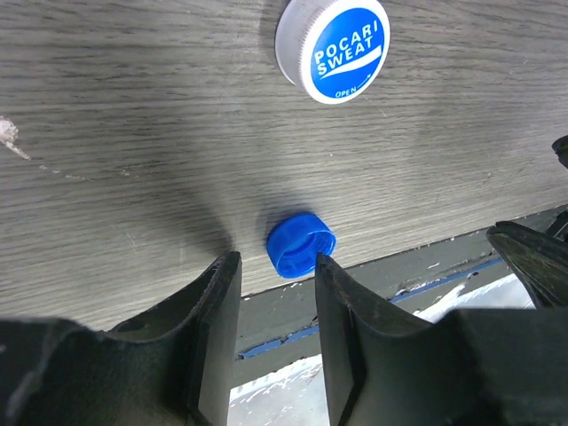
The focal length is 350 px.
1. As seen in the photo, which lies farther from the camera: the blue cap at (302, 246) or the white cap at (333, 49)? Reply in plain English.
Comparing the blue cap at (302, 246) with the white cap at (333, 49), the object at greater depth is the blue cap.
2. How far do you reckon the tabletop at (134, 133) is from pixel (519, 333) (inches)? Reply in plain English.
The distance of the tabletop at (134, 133) from pixel (519, 333) is about 3.8 in.
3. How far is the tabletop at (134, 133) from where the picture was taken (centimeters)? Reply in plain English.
The tabletop at (134, 133) has a depth from the camera of 9.7 cm.
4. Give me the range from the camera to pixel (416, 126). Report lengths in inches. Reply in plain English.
Along the camera's viewing axis, pixel (416, 126) is 6.0 in out.
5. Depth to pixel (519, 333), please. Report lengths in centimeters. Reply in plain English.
The range from the camera to pixel (519, 333) is 3.3 cm.
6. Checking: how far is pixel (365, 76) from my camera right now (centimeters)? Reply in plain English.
Along the camera's viewing axis, pixel (365, 76) is 10.2 cm out.
